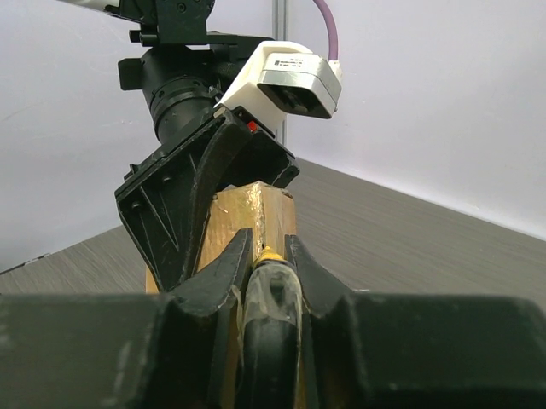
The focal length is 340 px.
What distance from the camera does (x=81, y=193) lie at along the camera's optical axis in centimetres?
62.9

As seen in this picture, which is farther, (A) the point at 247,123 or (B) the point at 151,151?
(B) the point at 151,151

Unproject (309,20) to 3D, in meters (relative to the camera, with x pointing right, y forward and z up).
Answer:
(0.082, 0.782, 0.433)

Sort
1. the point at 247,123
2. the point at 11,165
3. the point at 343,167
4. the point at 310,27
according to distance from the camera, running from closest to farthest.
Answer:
1. the point at 247,123
2. the point at 11,165
3. the point at 310,27
4. the point at 343,167

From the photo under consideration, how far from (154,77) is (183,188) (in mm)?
108

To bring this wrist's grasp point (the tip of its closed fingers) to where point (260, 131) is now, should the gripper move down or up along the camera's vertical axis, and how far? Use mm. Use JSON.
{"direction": "up", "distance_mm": 66}

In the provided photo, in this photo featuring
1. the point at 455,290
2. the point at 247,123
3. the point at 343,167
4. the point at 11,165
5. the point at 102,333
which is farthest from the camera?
the point at 343,167

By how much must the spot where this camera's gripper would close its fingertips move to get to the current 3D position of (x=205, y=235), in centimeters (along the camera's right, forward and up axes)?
(-3.9, 5.4, -0.1)

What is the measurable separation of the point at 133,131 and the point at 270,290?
2.158 feet

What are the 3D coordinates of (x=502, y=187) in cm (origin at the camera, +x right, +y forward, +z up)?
(43.8, 63.4, 3.3)

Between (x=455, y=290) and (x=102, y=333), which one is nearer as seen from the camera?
(x=102, y=333)

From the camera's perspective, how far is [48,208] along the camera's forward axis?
0.597 m

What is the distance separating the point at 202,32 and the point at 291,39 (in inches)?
24.93

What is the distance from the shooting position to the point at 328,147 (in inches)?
34.74

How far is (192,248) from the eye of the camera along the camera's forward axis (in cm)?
19.8

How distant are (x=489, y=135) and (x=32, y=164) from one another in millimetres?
812

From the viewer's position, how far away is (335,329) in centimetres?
4.2

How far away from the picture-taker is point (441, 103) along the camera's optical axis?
65.4cm

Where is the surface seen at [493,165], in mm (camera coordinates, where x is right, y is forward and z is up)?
(419, 632, 73)

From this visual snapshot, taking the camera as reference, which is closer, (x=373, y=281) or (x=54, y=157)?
(x=373, y=281)

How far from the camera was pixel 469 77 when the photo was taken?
60.5cm

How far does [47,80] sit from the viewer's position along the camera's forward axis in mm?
530

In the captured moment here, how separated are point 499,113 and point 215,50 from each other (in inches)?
21.91

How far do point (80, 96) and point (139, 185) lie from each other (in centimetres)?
47.6

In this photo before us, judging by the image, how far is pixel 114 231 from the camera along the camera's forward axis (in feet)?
2.021

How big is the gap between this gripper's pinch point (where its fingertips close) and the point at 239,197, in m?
0.054

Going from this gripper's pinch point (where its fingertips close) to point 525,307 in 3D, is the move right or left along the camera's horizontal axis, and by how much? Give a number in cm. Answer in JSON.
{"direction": "right", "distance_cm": 2.9}
